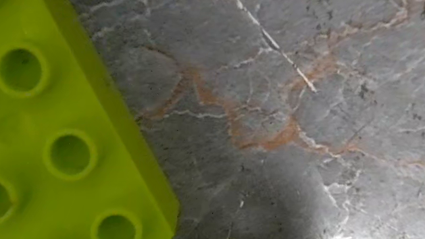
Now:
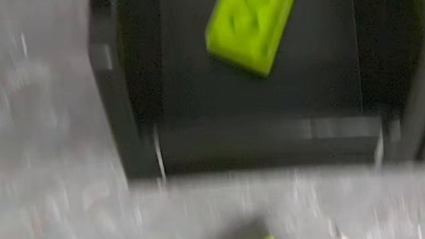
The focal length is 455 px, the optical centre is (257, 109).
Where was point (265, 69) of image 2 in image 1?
out of view
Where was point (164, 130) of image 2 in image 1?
out of view
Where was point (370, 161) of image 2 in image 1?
out of view
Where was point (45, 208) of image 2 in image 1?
out of view
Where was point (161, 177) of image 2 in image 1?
out of view
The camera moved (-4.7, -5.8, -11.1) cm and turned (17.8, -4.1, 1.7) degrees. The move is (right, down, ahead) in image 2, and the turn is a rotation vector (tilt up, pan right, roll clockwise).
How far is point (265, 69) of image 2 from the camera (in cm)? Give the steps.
Same point in image 1: out of view, so can't triangulate
Depth ≈ 21.4 cm
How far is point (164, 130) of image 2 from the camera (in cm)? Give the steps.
Same point in image 1: out of view, so can't triangulate
Depth ≈ 17.8 cm
